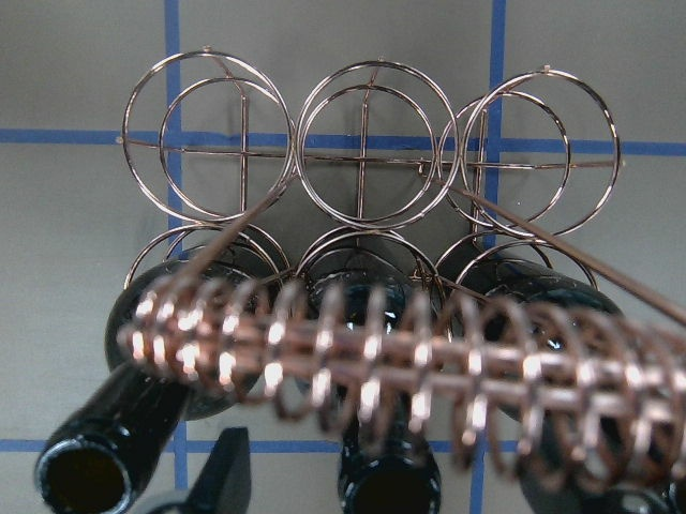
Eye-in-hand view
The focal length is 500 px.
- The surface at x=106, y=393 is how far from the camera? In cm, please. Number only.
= 14.3
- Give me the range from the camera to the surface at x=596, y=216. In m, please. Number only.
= 0.380
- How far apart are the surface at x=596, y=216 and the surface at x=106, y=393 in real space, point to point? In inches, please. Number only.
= 14.1
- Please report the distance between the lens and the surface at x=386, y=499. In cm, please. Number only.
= 13.3
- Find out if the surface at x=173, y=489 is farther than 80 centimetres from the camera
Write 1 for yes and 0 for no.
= 0
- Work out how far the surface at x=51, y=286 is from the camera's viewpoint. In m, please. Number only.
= 0.374
